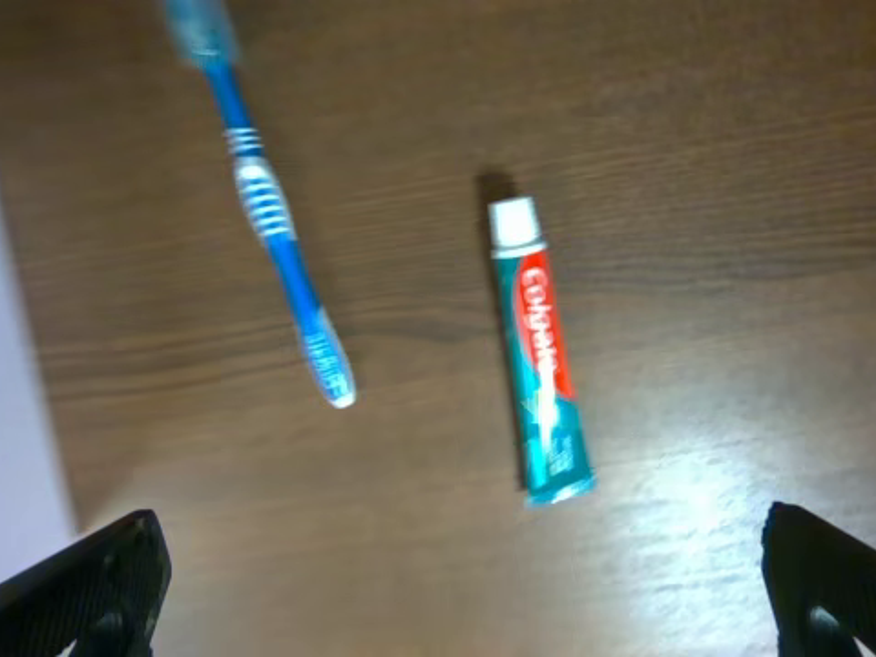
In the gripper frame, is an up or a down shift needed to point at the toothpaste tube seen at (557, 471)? down
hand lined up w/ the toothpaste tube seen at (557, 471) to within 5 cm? no
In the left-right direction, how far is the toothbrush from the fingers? 5.8 cm left
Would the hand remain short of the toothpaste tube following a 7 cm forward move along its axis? yes
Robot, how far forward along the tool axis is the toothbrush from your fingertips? about 16.6 cm
